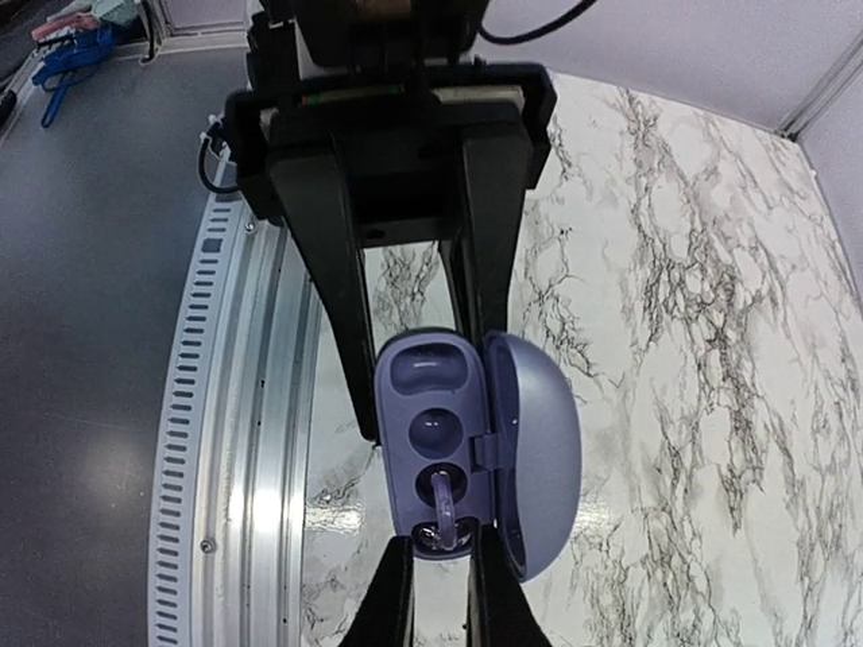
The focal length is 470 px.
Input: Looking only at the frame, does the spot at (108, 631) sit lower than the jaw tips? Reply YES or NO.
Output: YES
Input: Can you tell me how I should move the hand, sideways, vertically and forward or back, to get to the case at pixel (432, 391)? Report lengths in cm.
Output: 0.2 centimeters to the right / 2.5 centimeters up / 2.9 centimeters forward
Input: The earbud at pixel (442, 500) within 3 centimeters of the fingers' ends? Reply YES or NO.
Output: YES
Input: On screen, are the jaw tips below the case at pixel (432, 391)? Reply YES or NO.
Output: YES
